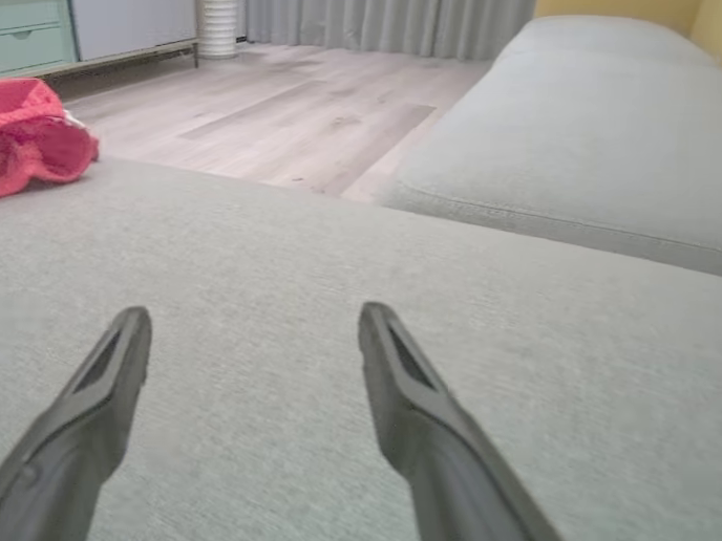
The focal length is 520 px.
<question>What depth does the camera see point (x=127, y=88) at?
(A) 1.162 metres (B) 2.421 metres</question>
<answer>B</answer>
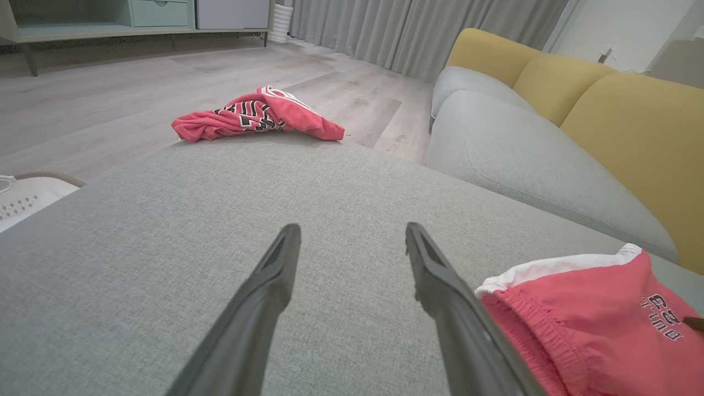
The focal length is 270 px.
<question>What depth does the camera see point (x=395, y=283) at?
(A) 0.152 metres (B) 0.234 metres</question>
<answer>B</answer>
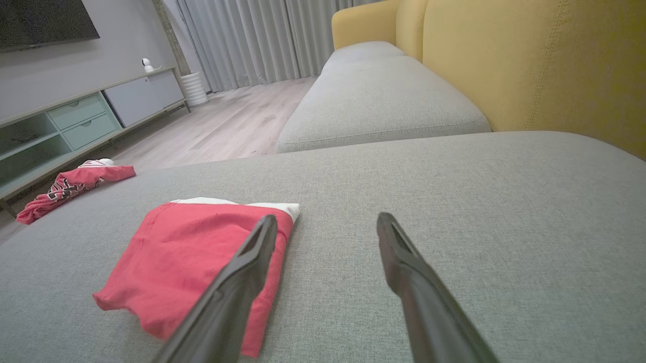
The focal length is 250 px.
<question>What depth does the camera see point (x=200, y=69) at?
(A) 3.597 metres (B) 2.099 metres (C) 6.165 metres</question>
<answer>A</answer>
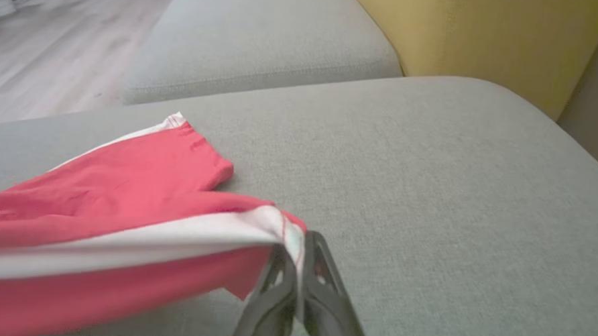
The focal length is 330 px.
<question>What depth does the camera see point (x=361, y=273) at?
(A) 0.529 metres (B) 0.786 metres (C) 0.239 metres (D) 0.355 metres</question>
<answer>C</answer>
